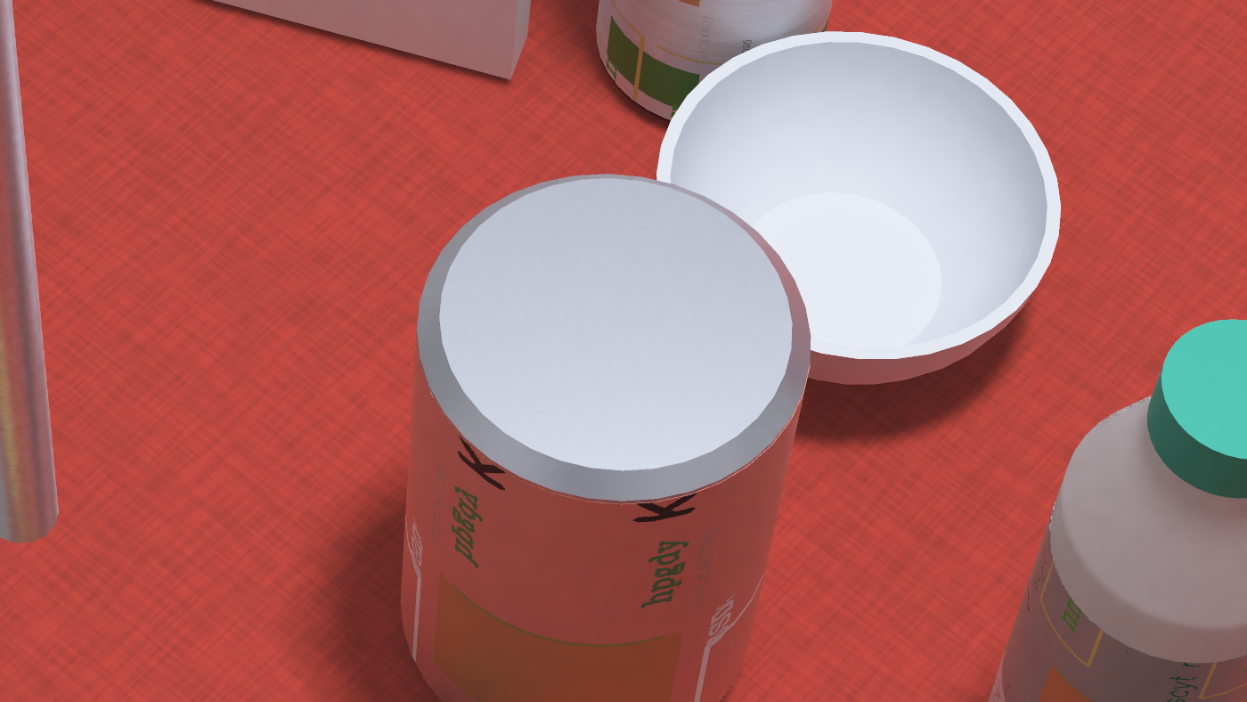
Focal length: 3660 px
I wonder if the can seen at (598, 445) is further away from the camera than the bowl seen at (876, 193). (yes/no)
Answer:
no
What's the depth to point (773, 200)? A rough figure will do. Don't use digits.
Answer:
eighty-three centimetres
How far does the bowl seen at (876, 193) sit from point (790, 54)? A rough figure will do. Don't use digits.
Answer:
four centimetres
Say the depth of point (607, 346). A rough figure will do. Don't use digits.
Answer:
sixty-eight centimetres
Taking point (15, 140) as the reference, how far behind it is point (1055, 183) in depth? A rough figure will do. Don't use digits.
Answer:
thirty-one centimetres
